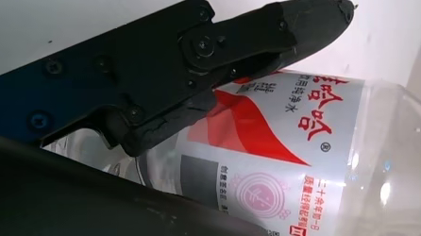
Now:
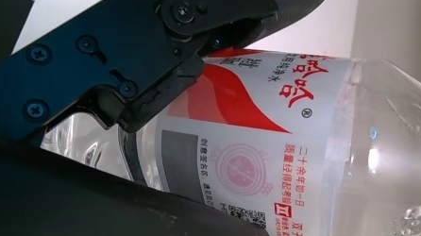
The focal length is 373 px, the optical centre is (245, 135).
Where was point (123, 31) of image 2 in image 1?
moved
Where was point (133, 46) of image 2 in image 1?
moved
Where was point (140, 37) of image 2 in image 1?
moved
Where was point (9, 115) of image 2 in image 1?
on the gripper
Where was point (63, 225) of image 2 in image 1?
on the gripper
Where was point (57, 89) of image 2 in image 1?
on the gripper
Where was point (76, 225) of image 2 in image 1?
on the gripper
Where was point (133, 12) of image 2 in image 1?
moved
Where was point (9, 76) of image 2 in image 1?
on the gripper
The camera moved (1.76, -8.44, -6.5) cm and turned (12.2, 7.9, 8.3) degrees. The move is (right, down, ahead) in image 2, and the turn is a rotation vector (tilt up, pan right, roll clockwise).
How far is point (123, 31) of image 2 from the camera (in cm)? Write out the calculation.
In image 1: it moved, so can't triangulate
Estimated depth: about 7.7 cm
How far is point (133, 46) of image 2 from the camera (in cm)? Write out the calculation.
In image 1: it moved, so can't triangulate
Estimated depth: about 7.8 cm
